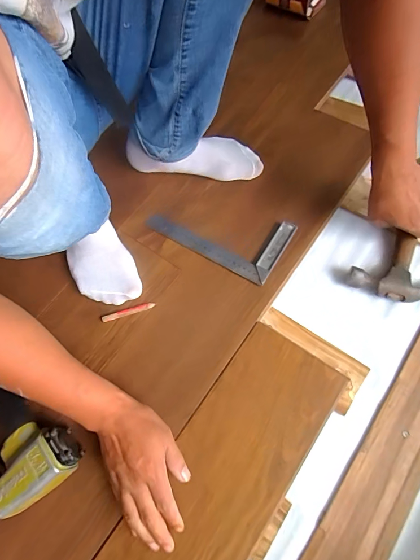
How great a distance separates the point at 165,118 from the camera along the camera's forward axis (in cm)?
51.4

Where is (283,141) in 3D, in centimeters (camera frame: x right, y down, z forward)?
(14.8, -28.1, 65.8)

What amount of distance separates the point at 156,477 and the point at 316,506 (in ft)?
0.71

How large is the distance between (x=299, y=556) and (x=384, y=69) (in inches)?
23.21

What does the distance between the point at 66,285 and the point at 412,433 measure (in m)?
0.59

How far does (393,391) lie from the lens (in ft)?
1.56

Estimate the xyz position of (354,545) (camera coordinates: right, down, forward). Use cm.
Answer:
(18.2, 33.3, 40.8)

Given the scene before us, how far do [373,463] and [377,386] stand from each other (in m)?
0.10

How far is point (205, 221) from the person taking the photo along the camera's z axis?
60.2 centimetres

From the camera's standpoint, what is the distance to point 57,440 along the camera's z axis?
1.394ft

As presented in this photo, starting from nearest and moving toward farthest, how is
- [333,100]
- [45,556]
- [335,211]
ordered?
[45,556], [335,211], [333,100]

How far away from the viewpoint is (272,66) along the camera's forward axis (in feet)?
2.40

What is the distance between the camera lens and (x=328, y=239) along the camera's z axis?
0.58 m

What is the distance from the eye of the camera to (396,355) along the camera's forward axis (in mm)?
493

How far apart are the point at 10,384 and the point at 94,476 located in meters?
0.18

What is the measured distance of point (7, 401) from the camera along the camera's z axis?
47.5 centimetres

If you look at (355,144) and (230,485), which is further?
(355,144)

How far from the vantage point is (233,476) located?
42.7 cm

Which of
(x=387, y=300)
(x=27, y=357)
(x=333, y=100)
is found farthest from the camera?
(x=333, y=100)

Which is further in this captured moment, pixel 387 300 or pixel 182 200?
pixel 182 200

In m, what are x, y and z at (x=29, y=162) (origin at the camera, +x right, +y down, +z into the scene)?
(-0.111, -0.072, 0.199)

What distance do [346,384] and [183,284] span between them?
29.2 cm

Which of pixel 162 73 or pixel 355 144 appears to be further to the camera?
pixel 355 144
